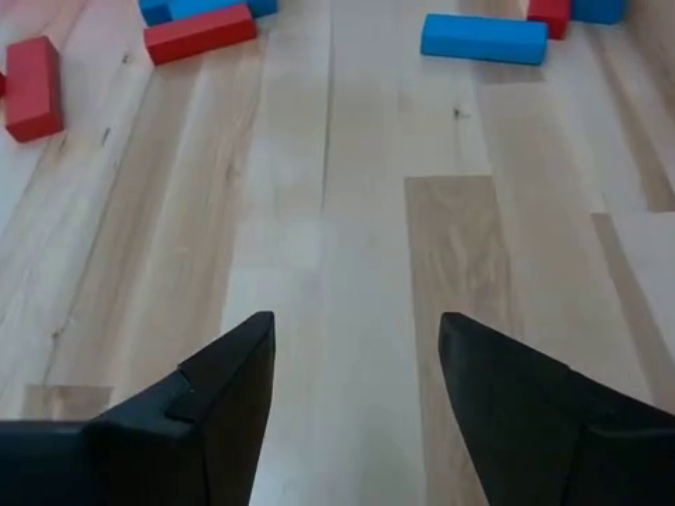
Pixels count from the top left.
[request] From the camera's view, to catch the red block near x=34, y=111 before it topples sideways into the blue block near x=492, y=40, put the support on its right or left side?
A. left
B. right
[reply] B. right
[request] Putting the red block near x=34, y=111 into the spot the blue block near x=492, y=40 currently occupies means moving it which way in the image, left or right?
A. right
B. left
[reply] A. right
